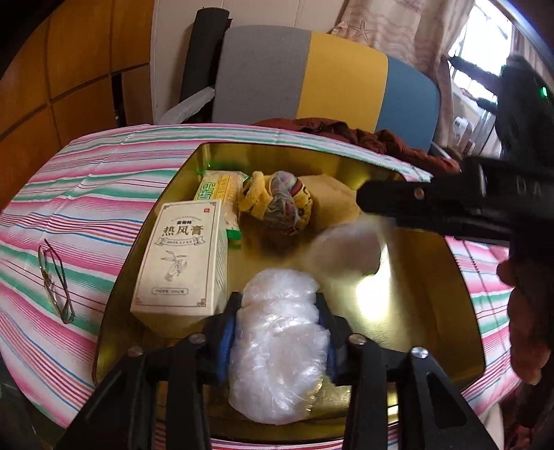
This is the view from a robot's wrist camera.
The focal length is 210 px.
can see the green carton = 0
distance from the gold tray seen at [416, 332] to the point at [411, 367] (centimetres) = 14
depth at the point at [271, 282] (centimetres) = 10
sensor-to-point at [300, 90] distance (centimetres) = 74
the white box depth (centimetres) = 12
